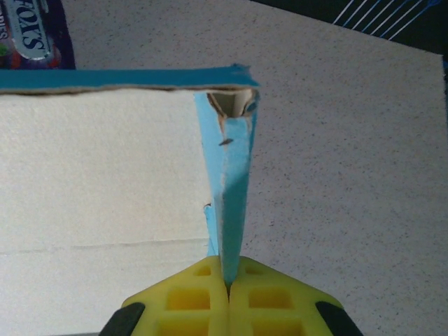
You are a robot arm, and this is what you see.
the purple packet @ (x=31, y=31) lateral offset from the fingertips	229 mm left
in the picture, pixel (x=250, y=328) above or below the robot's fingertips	Below
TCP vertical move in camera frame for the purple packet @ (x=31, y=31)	Up
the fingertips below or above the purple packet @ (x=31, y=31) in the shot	Below
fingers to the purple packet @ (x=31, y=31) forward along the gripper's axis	287 mm
